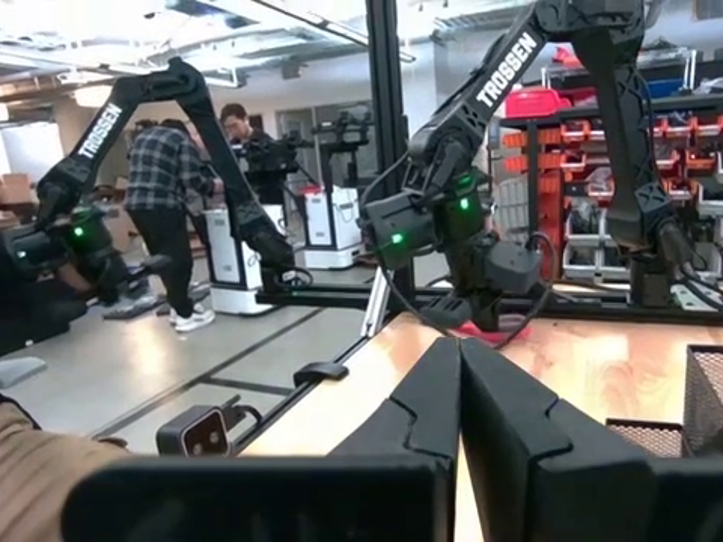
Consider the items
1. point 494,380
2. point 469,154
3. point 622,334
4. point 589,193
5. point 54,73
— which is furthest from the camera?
point 54,73

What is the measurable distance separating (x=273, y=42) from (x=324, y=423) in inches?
197.10

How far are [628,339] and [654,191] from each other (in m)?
0.187

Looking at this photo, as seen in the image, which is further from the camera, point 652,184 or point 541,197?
point 541,197

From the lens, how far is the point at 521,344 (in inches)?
23.51

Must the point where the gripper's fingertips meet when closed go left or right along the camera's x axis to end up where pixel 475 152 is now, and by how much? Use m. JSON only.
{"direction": "right", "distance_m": 0.102}

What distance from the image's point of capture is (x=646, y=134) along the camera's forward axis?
0.553 metres

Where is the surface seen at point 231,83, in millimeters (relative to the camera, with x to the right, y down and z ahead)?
(-1277, -1859, 4927)

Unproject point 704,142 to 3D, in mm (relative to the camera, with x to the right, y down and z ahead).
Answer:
(1409, -531, 1851)

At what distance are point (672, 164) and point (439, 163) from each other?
1.924 meters

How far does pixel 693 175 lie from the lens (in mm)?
1895

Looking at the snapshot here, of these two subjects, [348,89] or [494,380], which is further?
[348,89]

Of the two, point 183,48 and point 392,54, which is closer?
point 392,54

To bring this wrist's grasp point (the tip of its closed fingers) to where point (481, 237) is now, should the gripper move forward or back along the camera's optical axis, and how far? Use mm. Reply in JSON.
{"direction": "forward", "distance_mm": 430}

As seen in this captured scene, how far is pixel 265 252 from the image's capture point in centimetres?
85.4

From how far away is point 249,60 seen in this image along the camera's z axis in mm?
4859

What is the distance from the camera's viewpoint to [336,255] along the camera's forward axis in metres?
4.385

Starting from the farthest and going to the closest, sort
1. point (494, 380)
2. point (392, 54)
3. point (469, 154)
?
point (392, 54), point (469, 154), point (494, 380)

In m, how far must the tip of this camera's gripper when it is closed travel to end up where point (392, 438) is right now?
0.049

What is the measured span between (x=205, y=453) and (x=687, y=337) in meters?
0.551

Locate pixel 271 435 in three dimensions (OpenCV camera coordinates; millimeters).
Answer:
(-82, 153, 457)

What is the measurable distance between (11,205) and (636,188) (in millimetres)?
4755

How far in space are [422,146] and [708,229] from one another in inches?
78.75

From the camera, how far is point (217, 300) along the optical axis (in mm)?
3701

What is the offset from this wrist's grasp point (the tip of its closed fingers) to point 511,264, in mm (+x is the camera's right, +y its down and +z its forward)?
(148, -26, 424)

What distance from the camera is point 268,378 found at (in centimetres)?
267.0

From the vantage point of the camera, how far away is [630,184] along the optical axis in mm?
565
